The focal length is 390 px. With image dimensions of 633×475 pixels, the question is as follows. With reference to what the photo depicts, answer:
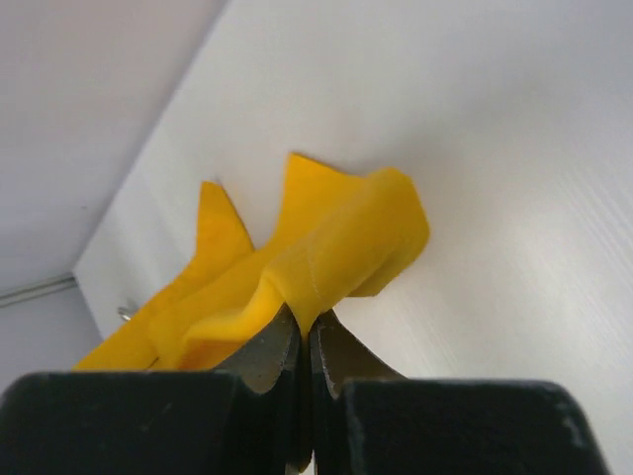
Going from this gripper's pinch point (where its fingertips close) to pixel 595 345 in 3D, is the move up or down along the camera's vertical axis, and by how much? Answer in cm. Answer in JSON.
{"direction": "down", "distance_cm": 5.6}

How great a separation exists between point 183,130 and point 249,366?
51.2 centimetres

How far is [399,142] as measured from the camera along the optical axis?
34.0 centimetres

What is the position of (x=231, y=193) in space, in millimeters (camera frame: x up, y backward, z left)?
(60, -492, 107)

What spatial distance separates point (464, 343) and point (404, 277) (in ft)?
0.256

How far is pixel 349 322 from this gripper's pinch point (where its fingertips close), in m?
0.278

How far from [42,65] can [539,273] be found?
0.497 metres

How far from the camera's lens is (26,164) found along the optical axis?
0.501m

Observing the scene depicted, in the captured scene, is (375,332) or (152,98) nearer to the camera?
(375,332)

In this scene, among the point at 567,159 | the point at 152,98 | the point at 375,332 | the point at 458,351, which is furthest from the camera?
the point at 152,98

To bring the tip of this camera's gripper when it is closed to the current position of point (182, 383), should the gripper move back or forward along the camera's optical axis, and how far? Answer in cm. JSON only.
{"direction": "back", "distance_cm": 11.6}

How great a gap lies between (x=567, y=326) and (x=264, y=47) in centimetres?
38.3

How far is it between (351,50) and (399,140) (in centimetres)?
9.4

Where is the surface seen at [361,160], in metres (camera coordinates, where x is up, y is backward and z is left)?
(0.076, -0.367, -0.043)

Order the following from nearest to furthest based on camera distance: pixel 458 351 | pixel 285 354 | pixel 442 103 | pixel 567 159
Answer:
pixel 285 354 → pixel 567 159 → pixel 442 103 → pixel 458 351

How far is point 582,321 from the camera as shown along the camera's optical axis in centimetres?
28.1

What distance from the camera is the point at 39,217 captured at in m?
0.631

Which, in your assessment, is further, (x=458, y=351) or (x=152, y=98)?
(x=152, y=98)

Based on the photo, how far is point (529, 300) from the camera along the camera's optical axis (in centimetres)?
30.0

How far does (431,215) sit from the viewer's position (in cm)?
33.6

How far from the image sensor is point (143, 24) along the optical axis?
40.0cm

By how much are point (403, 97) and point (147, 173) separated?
439mm

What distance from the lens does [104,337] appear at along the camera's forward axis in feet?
2.892

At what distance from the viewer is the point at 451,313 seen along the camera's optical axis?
343 millimetres

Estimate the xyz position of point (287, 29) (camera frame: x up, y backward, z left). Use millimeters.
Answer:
(213, -387, 29)

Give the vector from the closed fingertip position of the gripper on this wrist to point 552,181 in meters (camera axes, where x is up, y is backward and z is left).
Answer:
(0.062, -0.125, -0.172)

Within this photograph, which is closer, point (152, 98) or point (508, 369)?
point (508, 369)
